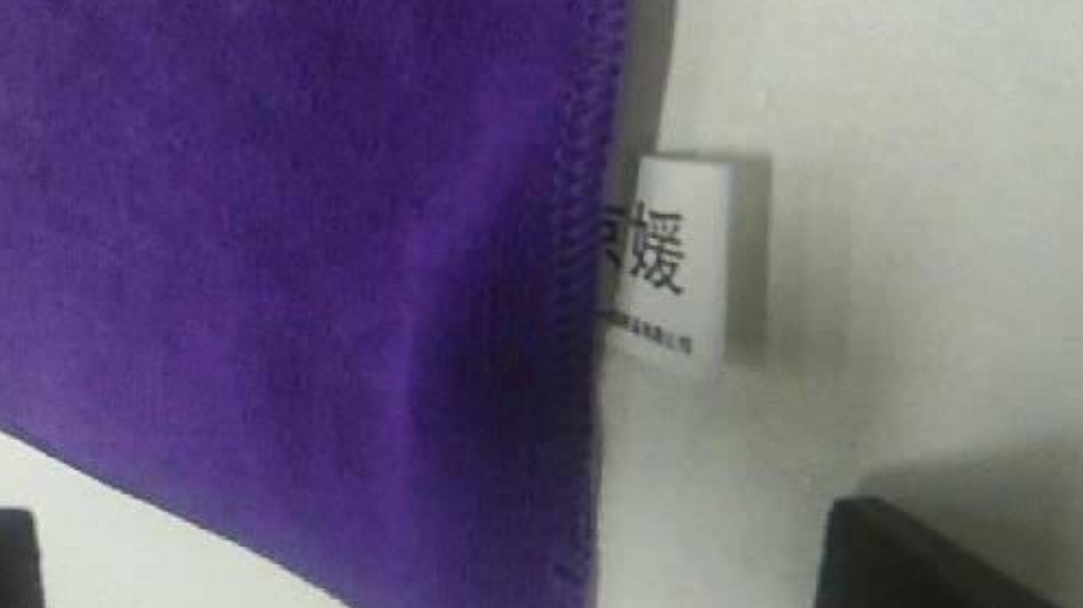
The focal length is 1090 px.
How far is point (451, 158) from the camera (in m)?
0.137
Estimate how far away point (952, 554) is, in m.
0.103
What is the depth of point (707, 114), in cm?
11.5
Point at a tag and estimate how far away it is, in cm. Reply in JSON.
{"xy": [666, 239], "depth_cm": 11.9}
